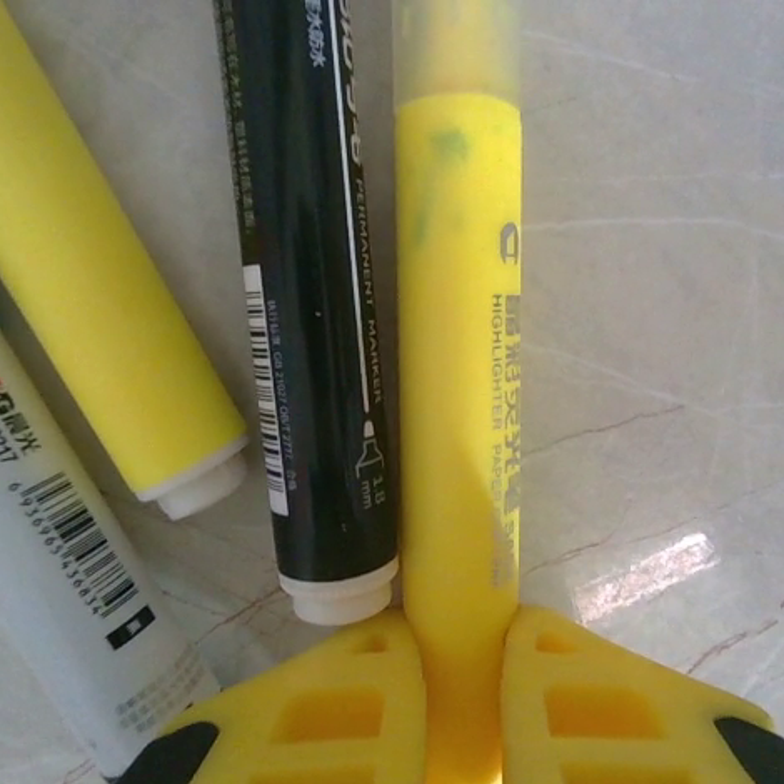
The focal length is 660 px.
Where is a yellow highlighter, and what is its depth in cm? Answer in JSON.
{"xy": [459, 334], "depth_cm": 7.5}
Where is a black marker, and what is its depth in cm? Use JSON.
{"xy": [309, 301], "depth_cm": 7.4}
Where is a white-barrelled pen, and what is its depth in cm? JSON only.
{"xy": [50, 551], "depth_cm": 7.5}
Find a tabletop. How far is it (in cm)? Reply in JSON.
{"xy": [768, 334], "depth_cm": 9.4}
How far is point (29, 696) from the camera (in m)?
0.092
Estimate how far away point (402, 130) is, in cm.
7.4
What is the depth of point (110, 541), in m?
0.079
